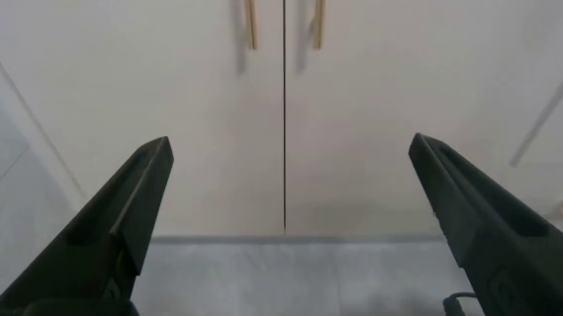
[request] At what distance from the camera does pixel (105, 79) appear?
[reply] Approx. 44.1 centimetres.
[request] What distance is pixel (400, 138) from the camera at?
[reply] Approx. 54.0 centimetres.
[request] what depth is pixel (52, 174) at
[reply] Approx. 57.5 centimetres.
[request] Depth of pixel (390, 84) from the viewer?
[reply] Approx. 46.3 centimetres.
